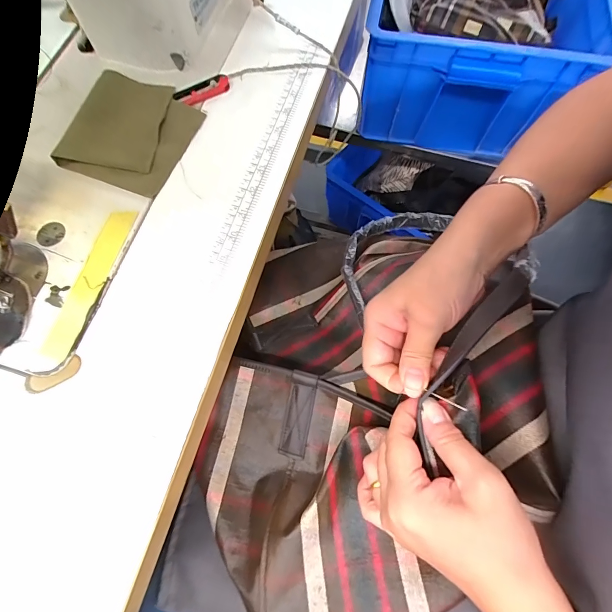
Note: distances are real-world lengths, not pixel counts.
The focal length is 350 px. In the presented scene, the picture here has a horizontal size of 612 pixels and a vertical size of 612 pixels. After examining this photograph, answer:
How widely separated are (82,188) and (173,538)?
35.0 cm

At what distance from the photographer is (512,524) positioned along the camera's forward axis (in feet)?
0.636

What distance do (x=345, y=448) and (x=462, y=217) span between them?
0.213 m

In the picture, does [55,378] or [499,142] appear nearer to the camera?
[55,378]

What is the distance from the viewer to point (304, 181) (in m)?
0.993

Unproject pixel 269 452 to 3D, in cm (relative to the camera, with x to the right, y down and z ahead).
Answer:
(-3.5, 14.1, 33.5)

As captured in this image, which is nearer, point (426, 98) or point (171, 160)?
point (171, 160)

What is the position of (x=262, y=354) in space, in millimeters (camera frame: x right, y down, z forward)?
(-50, 56, 402)

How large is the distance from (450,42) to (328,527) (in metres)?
0.606

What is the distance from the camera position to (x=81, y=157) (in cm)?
32.8

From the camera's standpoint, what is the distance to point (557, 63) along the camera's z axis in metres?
0.476

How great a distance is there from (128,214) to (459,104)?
0.537 metres

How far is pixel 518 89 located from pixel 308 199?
0.611 m

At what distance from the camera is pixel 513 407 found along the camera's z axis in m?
0.265

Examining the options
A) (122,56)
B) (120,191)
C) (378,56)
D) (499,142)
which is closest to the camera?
(120,191)

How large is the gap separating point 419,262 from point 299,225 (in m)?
0.317

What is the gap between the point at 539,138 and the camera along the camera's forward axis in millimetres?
278

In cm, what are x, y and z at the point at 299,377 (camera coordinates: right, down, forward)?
(-0.6, 6.9, 33.3)

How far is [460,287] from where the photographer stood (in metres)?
0.240

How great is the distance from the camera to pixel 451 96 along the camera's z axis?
1.808ft

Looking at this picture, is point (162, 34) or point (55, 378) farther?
point (162, 34)

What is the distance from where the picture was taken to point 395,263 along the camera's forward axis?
0.384 metres

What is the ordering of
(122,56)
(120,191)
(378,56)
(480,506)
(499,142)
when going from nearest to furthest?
(480,506) → (120,191) → (122,56) → (378,56) → (499,142)
